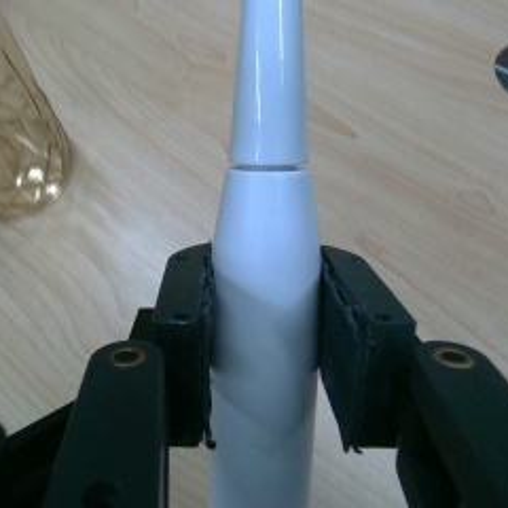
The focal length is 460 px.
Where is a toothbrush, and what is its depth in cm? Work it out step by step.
Pixel: (265, 244)
Edges: (212, 253), (318, 254)
Span in pixels = √((318 − 212)² + (254 − 253)²) = 106 px
Physical span ≈ 2.1 cm
Depth = focal length × physical span ÷ span in pixels = 460 × 2.1 ÷ 106 = 9.1 cm
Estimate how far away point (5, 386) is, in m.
0.224
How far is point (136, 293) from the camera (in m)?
0.238
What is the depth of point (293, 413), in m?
0.094
